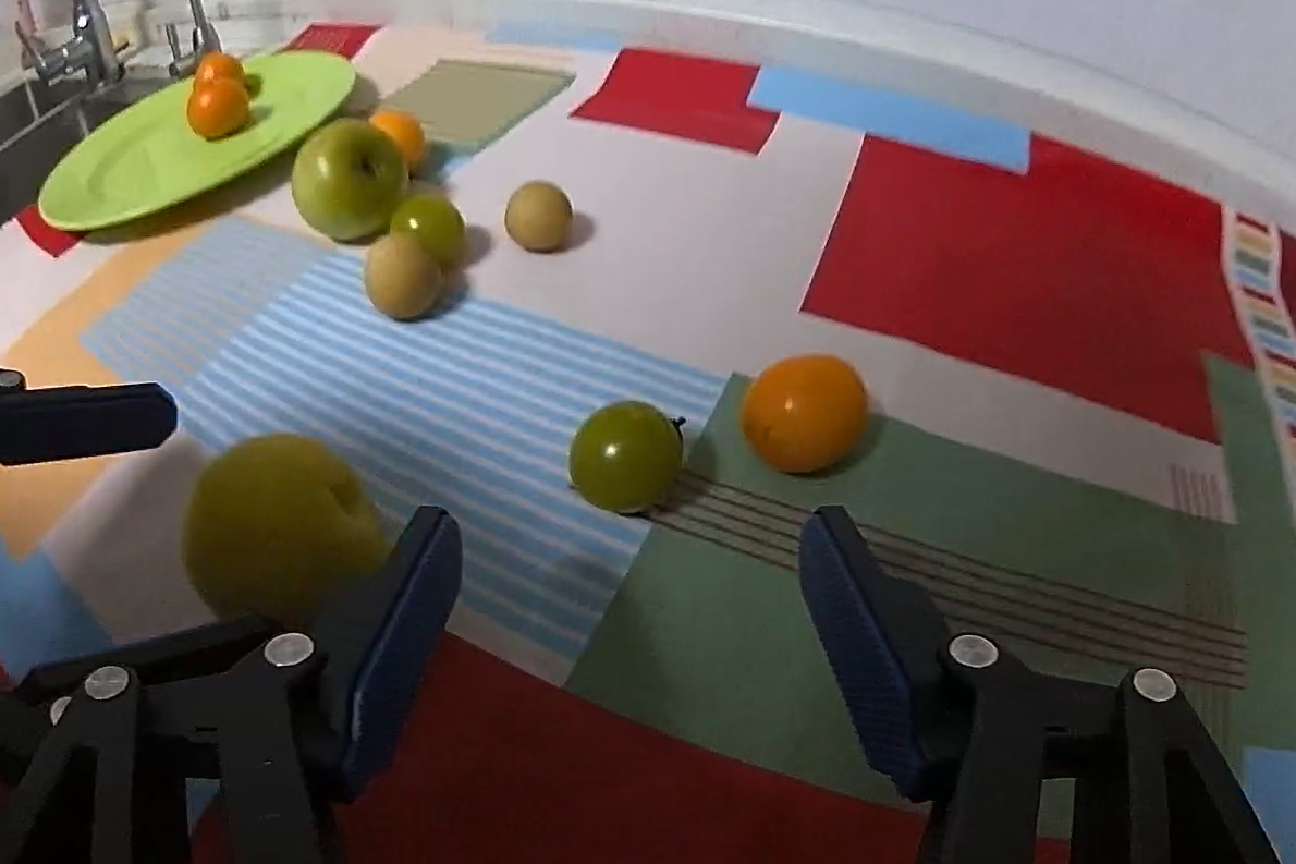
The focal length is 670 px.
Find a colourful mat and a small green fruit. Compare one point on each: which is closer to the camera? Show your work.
Colourful mat: pixel (1002, 263), depth ≈ 25.0 cm
Small green fruit: pixel (626, 455), depth ≈ 15.8 cm
Comparison: 15.8 < 25.0
Closer to the camera: small green fruit
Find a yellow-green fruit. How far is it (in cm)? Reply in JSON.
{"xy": [280, 530], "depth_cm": 11.8}
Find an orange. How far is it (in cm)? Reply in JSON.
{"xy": [806, 412], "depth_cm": 16.6}
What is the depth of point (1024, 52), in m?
0.30
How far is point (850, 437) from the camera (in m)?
0.17
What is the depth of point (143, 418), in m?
0.14
